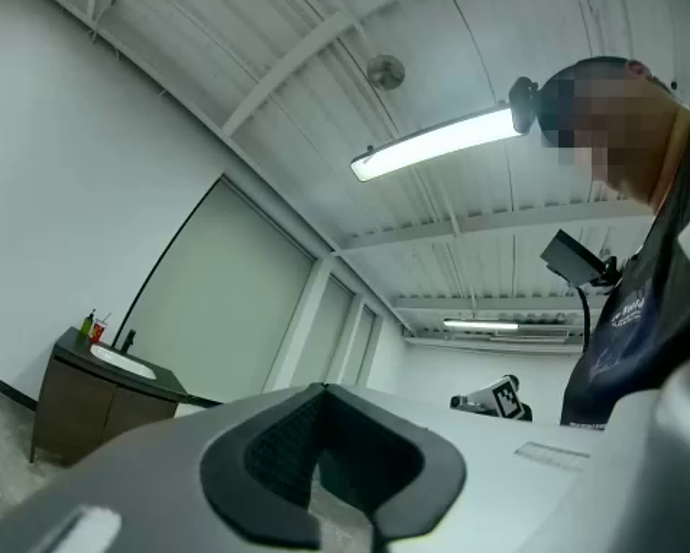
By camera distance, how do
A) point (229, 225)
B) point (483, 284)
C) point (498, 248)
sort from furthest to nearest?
point (483, 284)
point (498, 248)
point (229, 225)

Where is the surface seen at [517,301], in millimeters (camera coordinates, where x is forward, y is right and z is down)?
(2902, 2626, 372)

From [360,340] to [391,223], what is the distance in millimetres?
2202

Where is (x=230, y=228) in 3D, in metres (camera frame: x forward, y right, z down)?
(1.988, -1.139, -0.495)

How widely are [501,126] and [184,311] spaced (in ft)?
8.583

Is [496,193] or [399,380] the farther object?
[399,380]

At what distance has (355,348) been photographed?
3612 millimetres

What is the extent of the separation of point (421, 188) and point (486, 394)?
1.969 meters

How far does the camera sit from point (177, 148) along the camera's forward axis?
1415 mm

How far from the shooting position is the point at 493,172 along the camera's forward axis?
154.3 cm

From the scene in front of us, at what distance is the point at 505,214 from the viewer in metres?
1.799

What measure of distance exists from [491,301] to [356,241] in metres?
2.317

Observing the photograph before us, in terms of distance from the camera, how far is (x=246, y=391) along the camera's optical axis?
2.000m

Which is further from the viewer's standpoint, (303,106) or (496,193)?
(496,193)

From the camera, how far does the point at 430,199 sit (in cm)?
199.6

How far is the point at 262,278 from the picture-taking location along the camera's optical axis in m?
2.274

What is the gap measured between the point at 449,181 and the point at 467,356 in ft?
12.998

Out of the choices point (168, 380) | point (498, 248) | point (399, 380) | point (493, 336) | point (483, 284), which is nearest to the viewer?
point (168, 380)

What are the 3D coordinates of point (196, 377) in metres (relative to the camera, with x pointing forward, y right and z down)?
(1.600, -1.329, 0.917)

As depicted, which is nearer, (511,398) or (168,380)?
(511,398)

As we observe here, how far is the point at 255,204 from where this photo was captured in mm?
2207

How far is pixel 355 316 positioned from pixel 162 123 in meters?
3.378

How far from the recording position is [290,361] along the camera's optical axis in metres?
2.323
